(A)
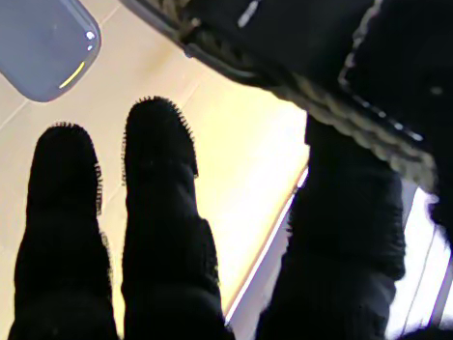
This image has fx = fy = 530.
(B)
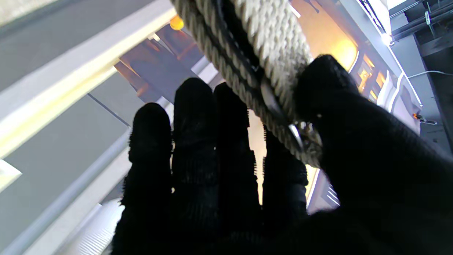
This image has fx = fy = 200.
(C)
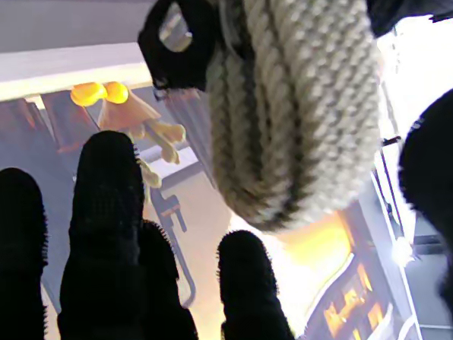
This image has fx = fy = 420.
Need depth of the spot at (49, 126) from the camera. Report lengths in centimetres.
Somewhere near 45.2 cm.

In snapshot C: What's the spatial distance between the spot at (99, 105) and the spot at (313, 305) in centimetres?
Best guess: 57.9 cm.

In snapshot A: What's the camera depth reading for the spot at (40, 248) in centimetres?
Estimated at 11.5 cm.

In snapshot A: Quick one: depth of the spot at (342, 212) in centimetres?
The spot at (342, 212) sits about 11.9 cm away.

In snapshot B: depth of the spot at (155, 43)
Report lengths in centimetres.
Roughly 40.4 cm.

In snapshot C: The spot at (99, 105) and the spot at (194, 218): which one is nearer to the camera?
That's the spot at (99, 105).

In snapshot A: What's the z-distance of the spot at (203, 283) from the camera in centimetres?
Somewhere near 12.3 cm.

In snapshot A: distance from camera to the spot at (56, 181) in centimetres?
The camera is 12.3 cm from the spot at (56, 181).

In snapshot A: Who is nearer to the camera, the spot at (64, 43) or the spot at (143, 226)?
That would be the spot at (143, 226).

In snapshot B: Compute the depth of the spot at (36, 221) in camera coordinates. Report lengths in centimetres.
Depth: 26.2 cm.

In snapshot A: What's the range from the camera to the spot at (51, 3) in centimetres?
Somewhere near 36.7 cm.

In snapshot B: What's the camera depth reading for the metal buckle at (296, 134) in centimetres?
It's about 9.2 cm away.

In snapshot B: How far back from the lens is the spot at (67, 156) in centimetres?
Approximately 29.4 cm.

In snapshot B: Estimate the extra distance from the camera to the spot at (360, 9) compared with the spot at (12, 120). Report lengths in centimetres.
Close to 60.8 cm.

